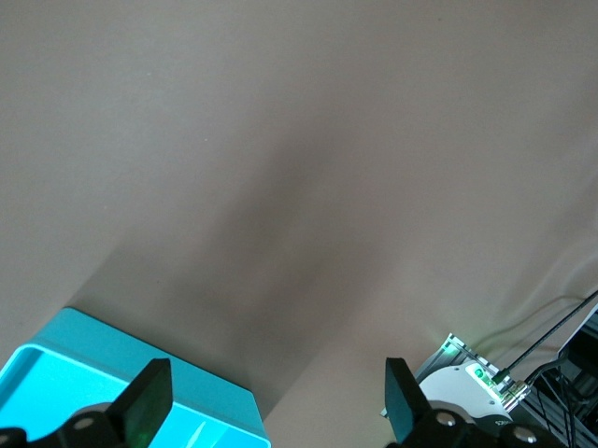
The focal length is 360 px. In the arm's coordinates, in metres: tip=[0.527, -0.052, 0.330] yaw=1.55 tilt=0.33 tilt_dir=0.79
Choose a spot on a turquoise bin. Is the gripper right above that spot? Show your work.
Turquoise bin: at (79, 361)
Spot straight below the gripper: (232, 199)
Offset right in the picture: about -0.179 m
Offset up in the picture: about -0.142 m
Picture right, in the arm's axes = (cos(yaw), sin(yaw)) = (cos(1.55), sin(1.55)) = (0.021, 1.000)
Picture up, in the arm's axes = (-sin(yaw), cos(yaw)) = (-1.000, 0.021)
Move = offset right * picture right + offset up * picture up = -0.179 * (0.021, 1.000) + (-0.142) * (-1.000, 0.021) = (0.138, -0.182) m
Goal = tip + move = (0.527, -0.052) + (0.138, -0.182) = (0.665, -0.234) m
Distance to move = sqrt(0.138^2 + (-0.182)^2) = 0.228 m
Lined up (within 0.02 m)? 0.228 >= 0.02, so no
